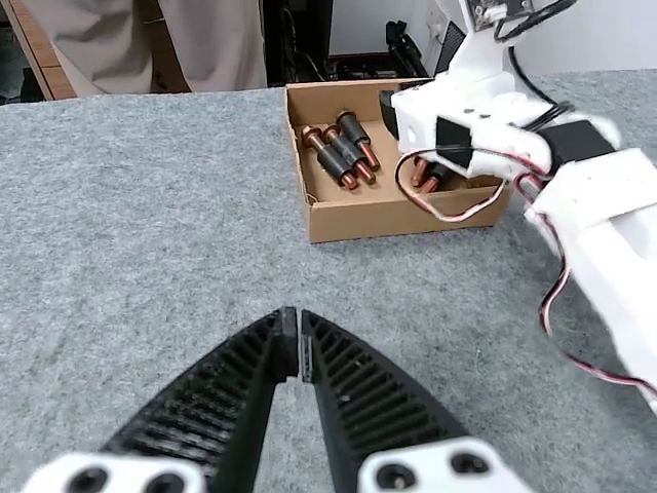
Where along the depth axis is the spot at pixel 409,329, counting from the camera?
around 11.9 in
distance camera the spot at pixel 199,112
around 18.6 in
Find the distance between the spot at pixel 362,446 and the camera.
around 3.3 in
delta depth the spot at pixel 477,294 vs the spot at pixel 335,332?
around 8.0 in
